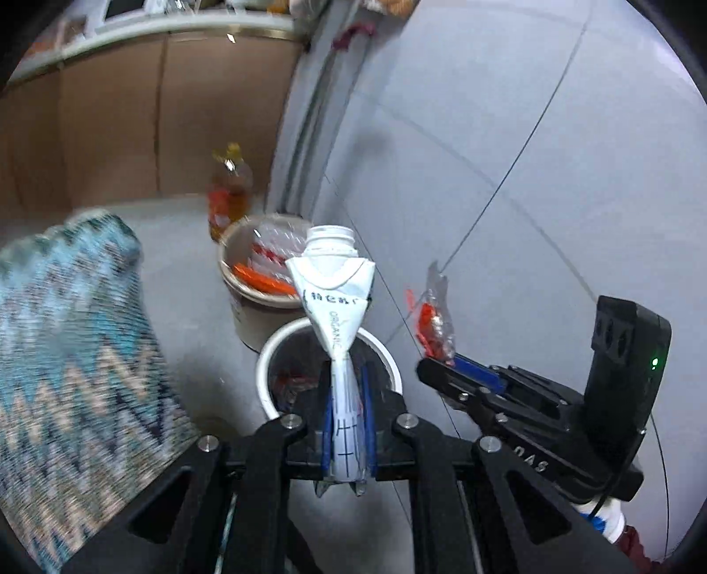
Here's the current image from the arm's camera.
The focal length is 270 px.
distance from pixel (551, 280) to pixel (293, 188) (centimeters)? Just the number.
57.0
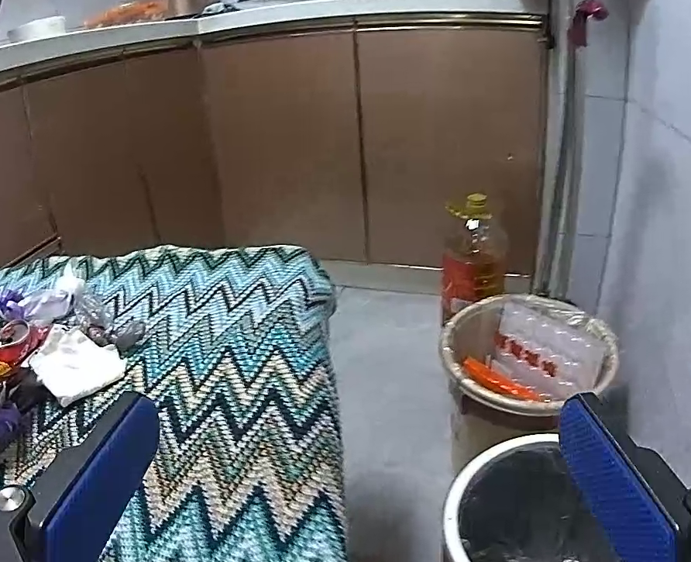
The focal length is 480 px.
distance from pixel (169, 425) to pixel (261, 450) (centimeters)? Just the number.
8.0
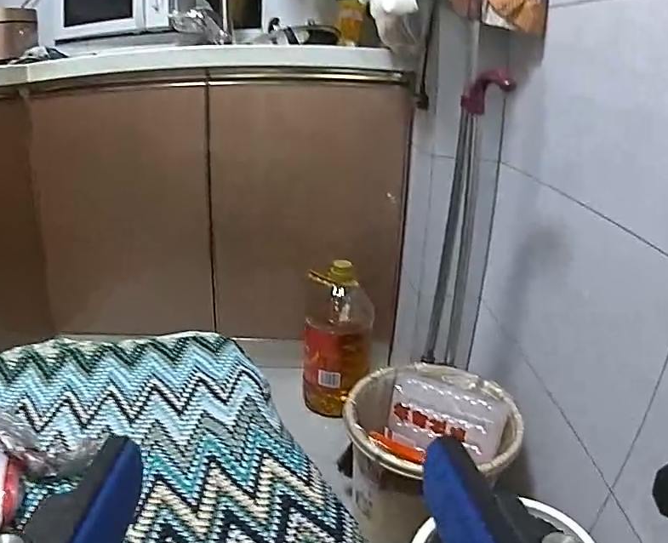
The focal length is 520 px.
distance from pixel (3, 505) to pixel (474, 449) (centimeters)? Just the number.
65.0
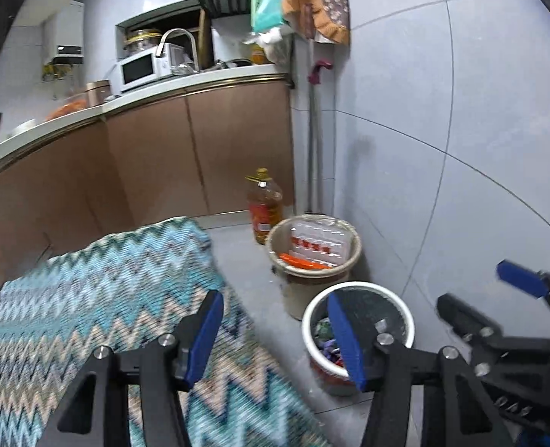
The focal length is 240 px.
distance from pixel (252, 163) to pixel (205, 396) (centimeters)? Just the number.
101.6
